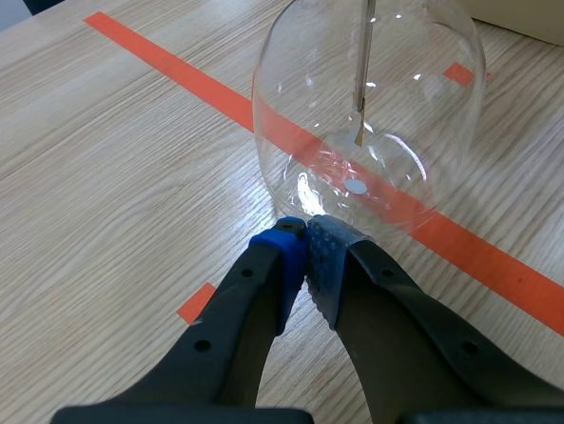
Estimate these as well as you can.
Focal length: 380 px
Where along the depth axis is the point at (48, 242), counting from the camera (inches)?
8.0 in
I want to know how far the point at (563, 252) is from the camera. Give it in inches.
6.5 in
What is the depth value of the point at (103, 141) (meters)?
0.249 m
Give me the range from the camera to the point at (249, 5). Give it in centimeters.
33.3 cm
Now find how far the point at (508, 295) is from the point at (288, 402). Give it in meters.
0.101 m
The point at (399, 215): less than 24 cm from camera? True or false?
true
